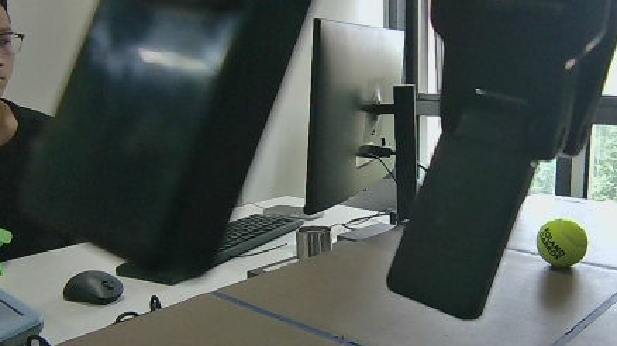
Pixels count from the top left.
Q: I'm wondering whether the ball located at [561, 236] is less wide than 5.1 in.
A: yes
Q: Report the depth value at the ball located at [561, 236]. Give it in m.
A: approx. 0.874 m
